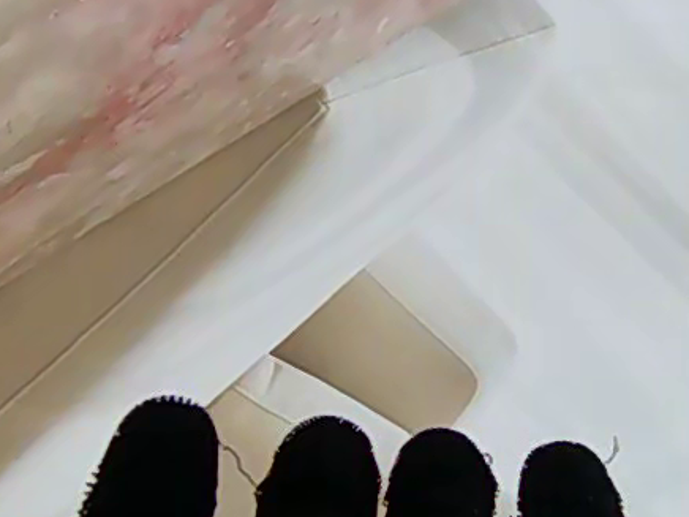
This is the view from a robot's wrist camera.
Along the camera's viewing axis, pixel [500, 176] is 68.3 centimetres out.
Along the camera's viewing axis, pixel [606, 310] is 66.9 centimetres out.
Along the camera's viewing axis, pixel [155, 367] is 51.9 centimetres out.
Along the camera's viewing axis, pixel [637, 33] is 79.3 centimetres out.
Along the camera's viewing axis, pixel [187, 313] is 53.9 centimetres out.
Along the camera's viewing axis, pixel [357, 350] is 58.8 centimetres out.
